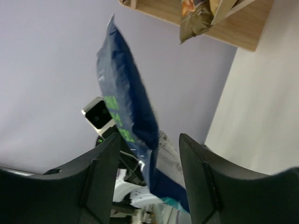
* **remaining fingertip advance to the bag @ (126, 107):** 1.1 centimeters
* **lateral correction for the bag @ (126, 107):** Left: 1.7 centimeters
